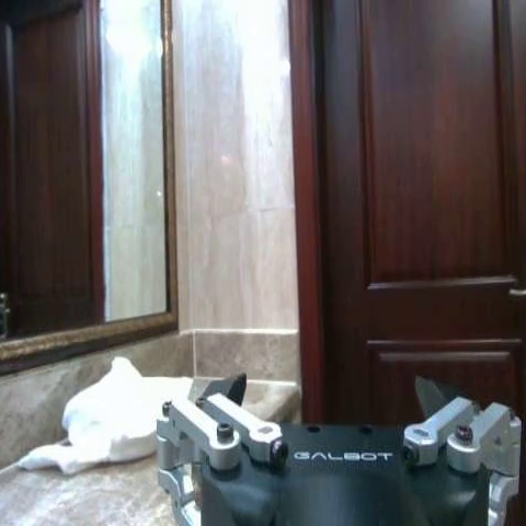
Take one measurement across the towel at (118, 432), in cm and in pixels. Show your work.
True size ≈ 18.3 cm
Opposite edges: (73, 396), (147, 456)
Size in the image = √((147 - 73)² + (456 - 396)²) = 95 px
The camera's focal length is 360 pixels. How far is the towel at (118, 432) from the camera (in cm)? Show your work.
Depth = focal length · true size / size in the image = 360 · 18.3 / 95 = 69.3 cm
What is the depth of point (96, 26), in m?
1.28
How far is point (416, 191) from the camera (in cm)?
109.7
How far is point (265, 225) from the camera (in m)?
1.13
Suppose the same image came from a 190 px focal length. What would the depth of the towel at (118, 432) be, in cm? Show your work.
Depth = focal length · true size / size in the image = 190 · 18.3 / 95 = 36.6 cm
